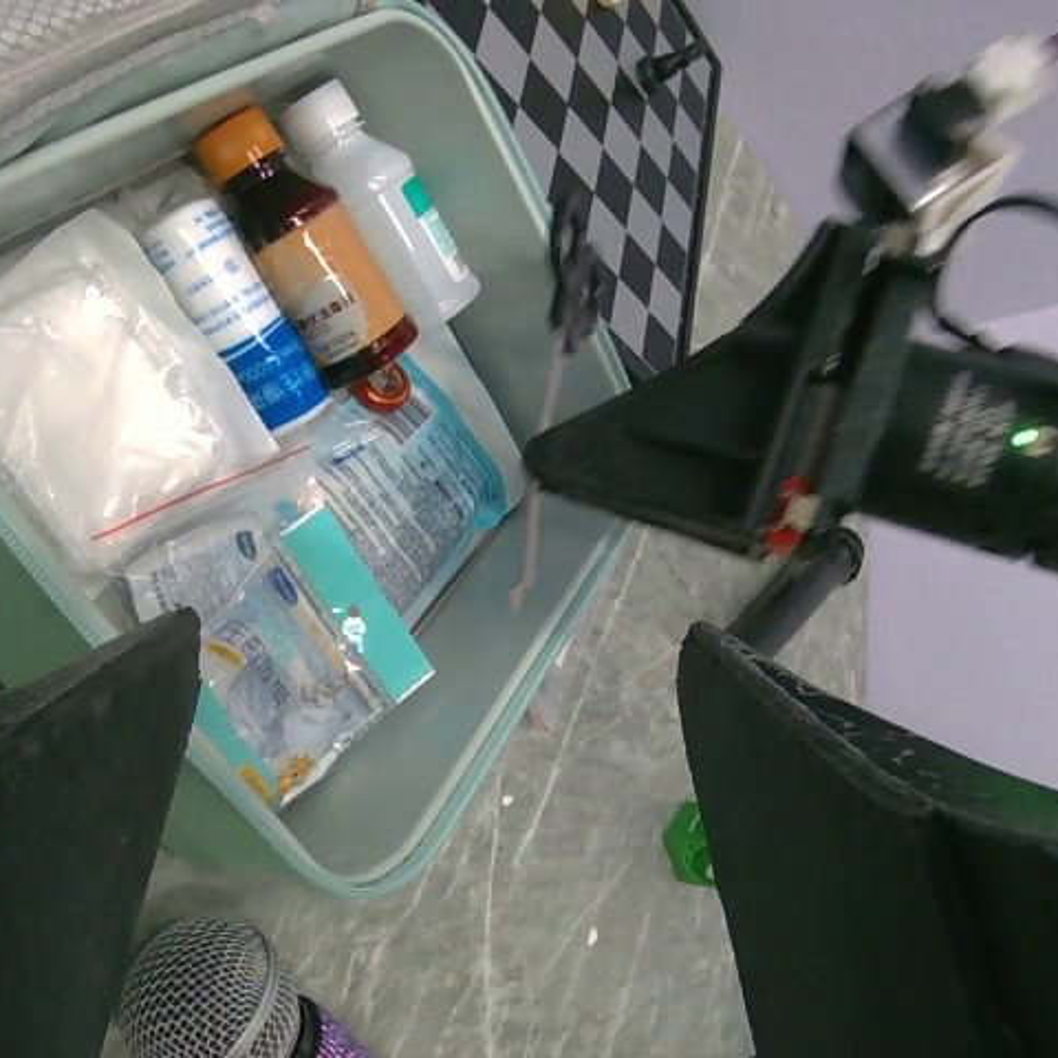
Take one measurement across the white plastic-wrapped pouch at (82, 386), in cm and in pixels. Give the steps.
Actual size ≈ 9.2 cm
Endpoints: (2, 275), (182, 523)
Size in the image = √((182 - 2)² + (523 - 275)²) = 306 px
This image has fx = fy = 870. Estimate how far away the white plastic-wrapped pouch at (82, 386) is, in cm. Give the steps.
Depth = focal length × actual size / size in the image = 870 × 9.2 / 306 = 26.2 cm
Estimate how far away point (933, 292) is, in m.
0.239
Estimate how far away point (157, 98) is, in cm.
23.4
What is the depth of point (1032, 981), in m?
0.058
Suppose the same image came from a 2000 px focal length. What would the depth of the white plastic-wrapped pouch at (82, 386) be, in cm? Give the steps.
Depth = focal length × actual size / size in the image = 2000 × 9.2 / 306 = 60.1 cm
